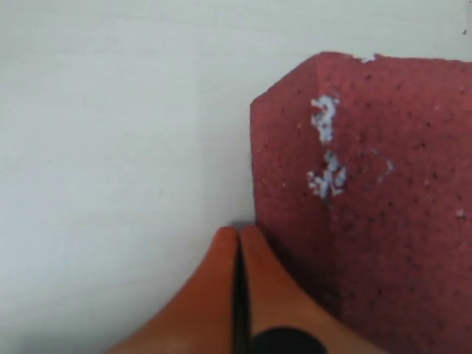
Is the end brick located at (383,221) to your left, gripper-wise? (Y/N)
N
Estimate depth: the end brick located at (383,221). Answer in cm. Don't use digits.
Nine centimetres
In the gripper's frame of reference, is the end brick located at (383,221) up or down from the jaws' axis, and how much, in cm? Don't use digits.
Three centimetres up
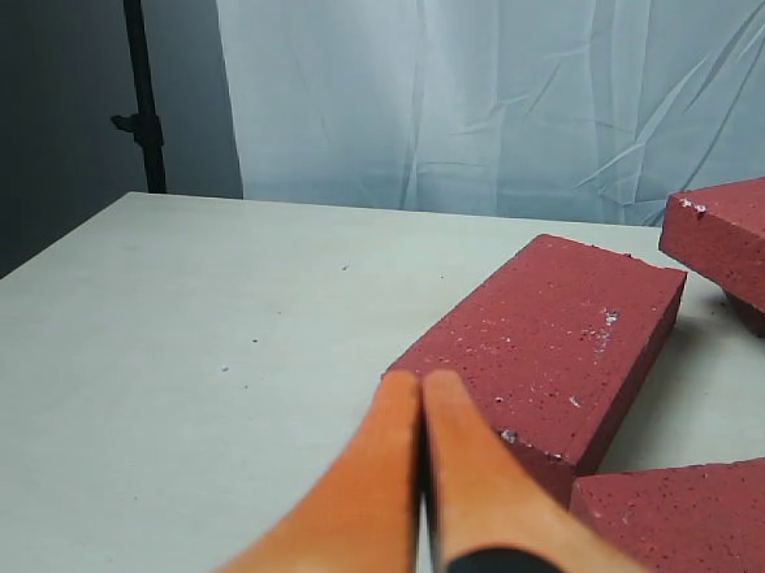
Is the angled brick located at (561,339) to your left, gripper-wise? (Y/N)
N
Estimate depth: the angled brick located at (561,339). Answer in cm. Don't use digits.
Forty-one centimetres
